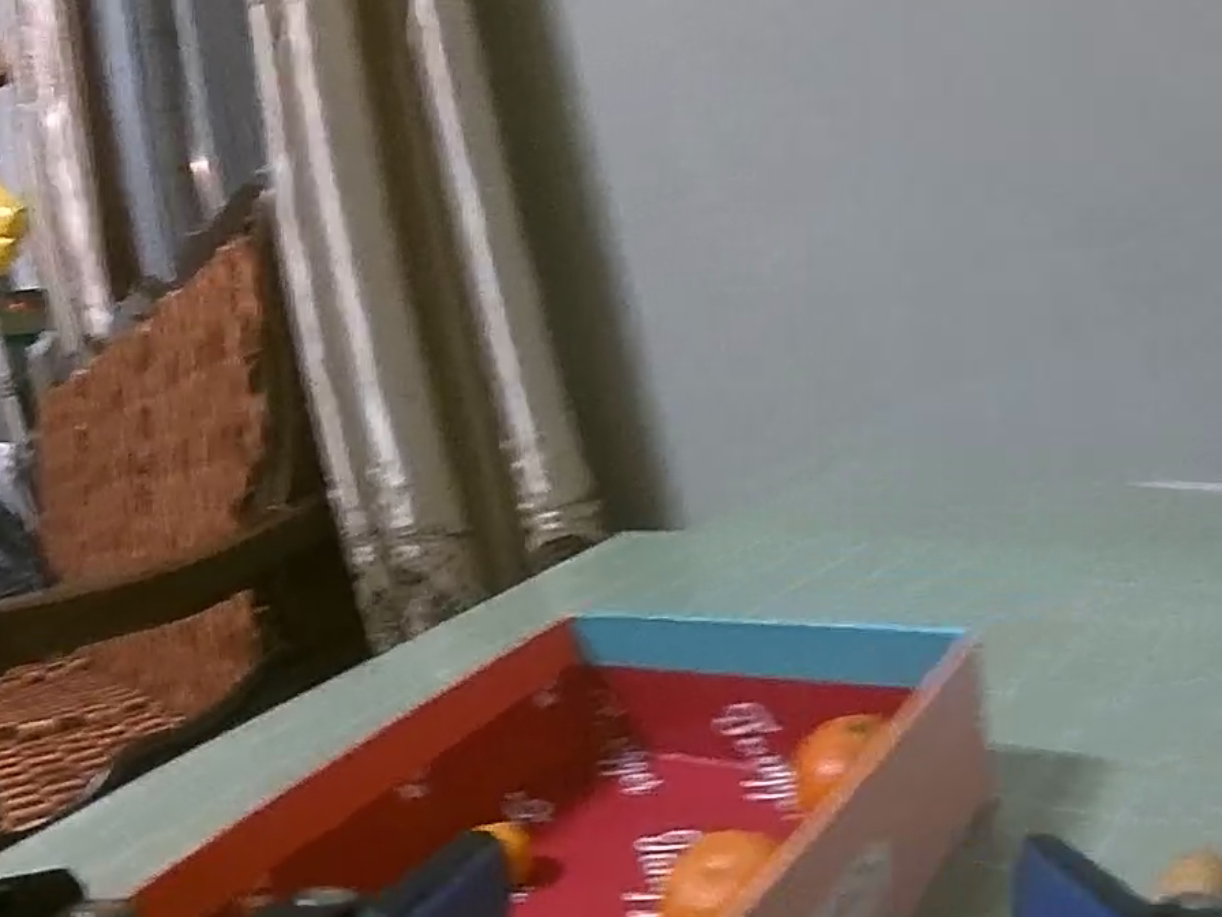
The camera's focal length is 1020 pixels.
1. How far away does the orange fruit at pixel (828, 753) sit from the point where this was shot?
around 29.6 cm
